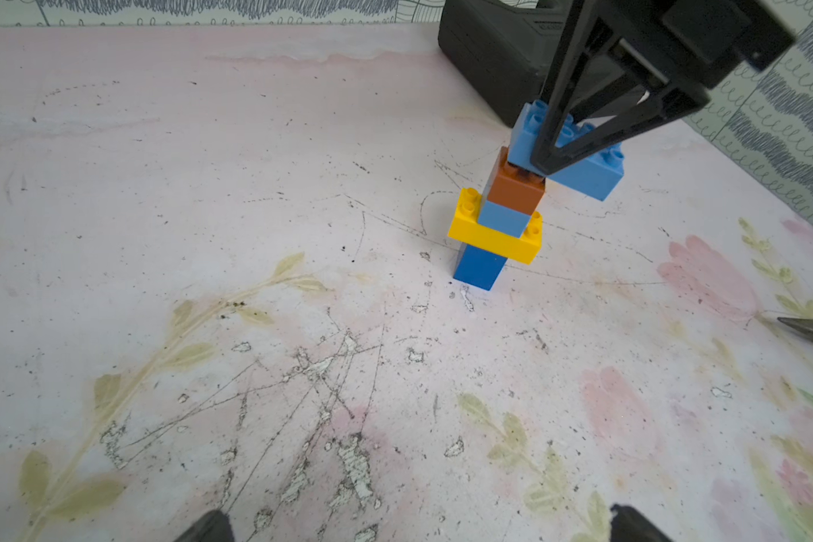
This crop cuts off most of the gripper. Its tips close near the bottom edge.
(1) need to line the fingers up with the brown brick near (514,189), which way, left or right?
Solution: right
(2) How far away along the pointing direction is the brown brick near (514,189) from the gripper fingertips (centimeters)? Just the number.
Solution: 18.4
